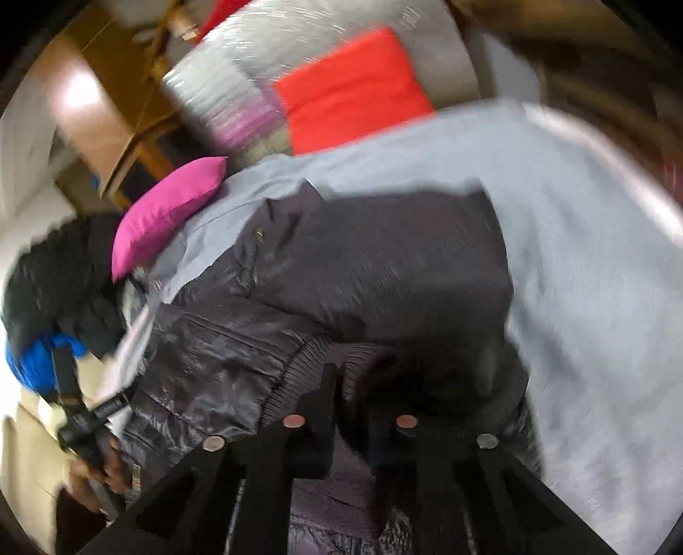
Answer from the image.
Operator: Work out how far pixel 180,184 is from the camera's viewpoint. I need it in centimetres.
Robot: 48.1 centimetres
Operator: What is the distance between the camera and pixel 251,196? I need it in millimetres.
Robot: 514 millimetres
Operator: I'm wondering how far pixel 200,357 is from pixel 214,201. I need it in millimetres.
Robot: 488 millimetres
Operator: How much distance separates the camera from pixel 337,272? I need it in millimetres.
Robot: 221 millimetres
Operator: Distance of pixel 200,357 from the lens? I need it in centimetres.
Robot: 19.0 centimetres
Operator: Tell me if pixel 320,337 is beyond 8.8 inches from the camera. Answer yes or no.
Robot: No
